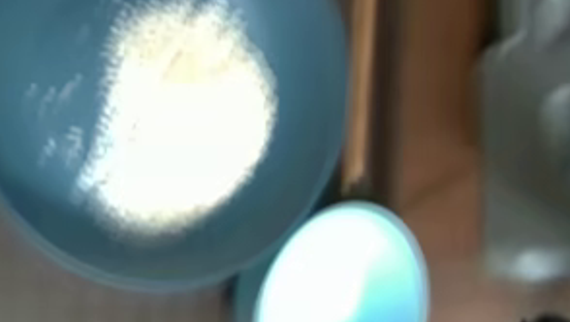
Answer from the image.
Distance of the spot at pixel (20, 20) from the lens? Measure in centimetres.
Looks like 29.2 centimetres.
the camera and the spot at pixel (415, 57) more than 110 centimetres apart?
no
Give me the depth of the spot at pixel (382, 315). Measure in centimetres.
Looks like 40.7 centimetres.
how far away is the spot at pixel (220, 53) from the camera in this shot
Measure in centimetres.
The spot at pixel (220, 53) sits about 35.2 centimetres away.
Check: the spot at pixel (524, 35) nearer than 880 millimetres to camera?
yes
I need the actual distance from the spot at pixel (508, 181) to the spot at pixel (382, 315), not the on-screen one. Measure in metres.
Close to 0.149 metres.
